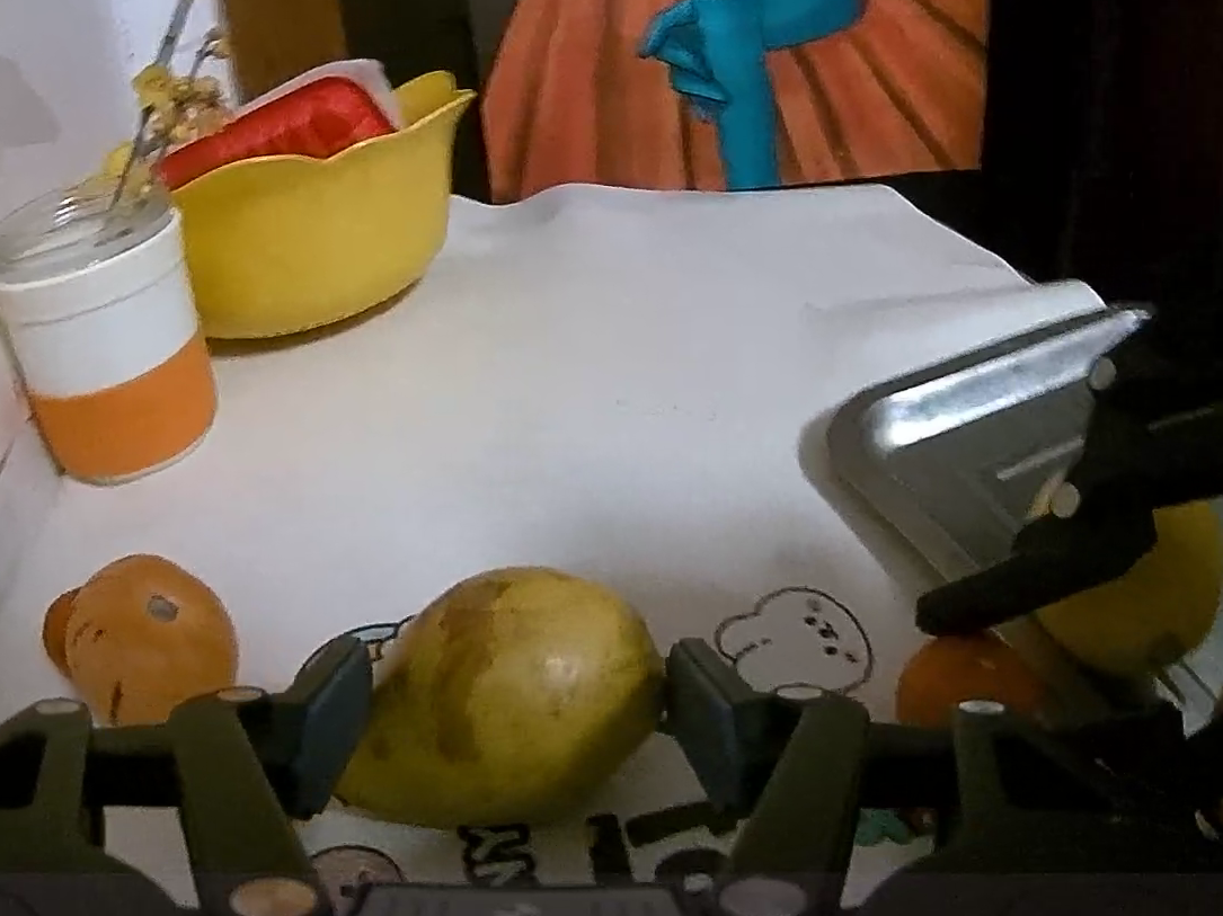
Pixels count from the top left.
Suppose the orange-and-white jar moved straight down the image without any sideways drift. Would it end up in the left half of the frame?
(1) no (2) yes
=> 2
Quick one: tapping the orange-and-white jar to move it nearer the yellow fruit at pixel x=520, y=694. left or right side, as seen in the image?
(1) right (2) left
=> 2
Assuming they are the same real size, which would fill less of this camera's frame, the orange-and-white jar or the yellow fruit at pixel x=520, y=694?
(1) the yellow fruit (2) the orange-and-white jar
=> 2
